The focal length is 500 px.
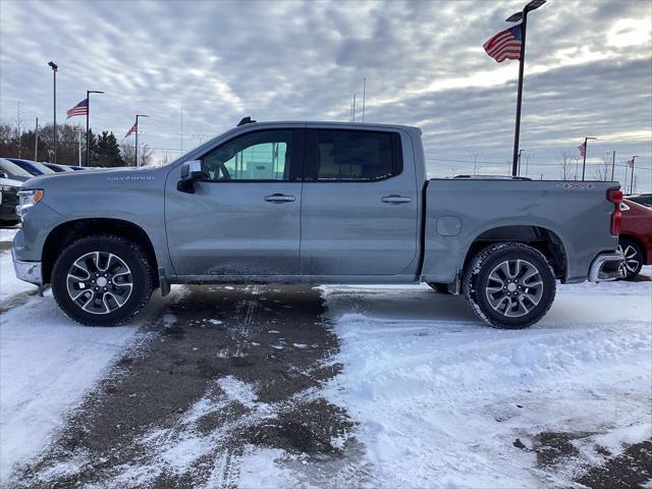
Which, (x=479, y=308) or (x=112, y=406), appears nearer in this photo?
(x=112, y=406)

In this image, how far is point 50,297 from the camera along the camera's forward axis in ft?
19.7

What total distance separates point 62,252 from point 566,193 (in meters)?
5.06

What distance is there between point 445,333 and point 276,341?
1648 millimetres

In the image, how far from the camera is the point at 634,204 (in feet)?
28.7

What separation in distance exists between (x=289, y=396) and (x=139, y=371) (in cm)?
127

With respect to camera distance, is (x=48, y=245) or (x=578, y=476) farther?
(x=48, y=245)

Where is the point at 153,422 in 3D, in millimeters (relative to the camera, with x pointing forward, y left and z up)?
(3094, 1071, -1103)

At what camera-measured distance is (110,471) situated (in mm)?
2559

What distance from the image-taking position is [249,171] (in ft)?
16.3

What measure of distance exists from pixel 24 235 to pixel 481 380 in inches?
174

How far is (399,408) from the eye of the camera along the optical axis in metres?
3.32

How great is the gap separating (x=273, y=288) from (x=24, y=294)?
10.1ft

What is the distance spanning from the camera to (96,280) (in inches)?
192

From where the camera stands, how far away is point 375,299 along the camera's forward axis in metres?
6.36

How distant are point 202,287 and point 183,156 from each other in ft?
7.92

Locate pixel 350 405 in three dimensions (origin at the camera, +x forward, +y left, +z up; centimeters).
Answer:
(335, -17, -108)

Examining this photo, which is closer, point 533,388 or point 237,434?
point 237,434

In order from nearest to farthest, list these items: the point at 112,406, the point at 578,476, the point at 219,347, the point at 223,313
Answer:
the point at 578,476 → the point at 112,406 → the point at 219,347 → the point at 223,313

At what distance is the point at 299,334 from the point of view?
485cm

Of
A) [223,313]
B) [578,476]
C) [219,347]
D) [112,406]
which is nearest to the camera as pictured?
[578,476]

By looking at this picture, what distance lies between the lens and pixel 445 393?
3.56 meters

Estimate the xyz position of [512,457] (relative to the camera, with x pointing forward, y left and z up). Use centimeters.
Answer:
(275, -103, -118)
